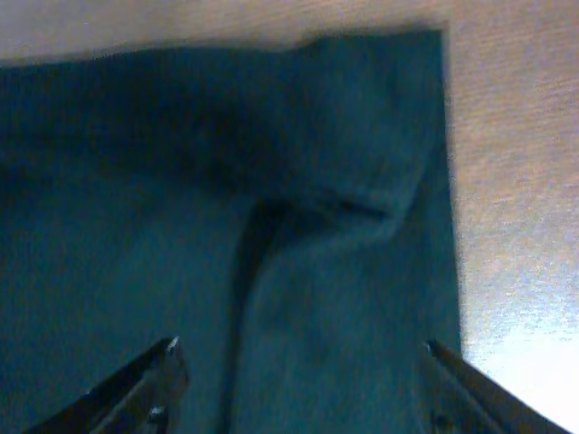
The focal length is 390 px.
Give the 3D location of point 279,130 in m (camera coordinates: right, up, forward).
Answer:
(-0.005, 0.043, 0.196)

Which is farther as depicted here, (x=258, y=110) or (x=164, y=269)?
(x=164, y=269)

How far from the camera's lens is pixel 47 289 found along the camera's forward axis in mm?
240

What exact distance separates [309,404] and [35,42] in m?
0.261

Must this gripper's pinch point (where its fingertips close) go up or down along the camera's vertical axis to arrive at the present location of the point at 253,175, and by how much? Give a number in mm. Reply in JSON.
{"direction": "up", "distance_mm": 56}

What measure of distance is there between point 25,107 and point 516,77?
0.262 meters

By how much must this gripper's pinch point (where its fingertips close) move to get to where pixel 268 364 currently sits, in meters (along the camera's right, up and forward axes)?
(-0.013, -0.042, 0.108)

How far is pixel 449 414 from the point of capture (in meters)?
0.077

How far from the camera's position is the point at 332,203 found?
0.639 ft

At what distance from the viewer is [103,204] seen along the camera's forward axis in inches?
9.02

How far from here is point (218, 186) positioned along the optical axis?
21.2cm

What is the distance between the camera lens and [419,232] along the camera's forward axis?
18.6cm

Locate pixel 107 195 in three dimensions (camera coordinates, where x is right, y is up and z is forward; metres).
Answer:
(-0.105, 0.012, 0.228)

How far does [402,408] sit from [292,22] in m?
0.199

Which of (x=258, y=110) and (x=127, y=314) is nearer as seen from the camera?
(x=258, y=110)

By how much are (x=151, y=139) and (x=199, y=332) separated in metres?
0.108

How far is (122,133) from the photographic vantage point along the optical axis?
21.9 cm

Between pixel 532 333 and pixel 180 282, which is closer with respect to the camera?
pixel 532 333

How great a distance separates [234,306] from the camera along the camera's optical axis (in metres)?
0.209

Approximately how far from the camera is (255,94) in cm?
19.8

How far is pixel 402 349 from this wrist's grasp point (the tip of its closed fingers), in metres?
0.110

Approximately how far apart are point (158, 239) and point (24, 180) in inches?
3.73

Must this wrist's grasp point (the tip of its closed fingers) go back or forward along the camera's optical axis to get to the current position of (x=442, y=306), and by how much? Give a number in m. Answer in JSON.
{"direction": "forward", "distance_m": 0.086}

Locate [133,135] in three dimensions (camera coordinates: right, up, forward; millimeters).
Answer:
(-86, 45, 217)

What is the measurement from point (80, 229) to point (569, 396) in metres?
0.265
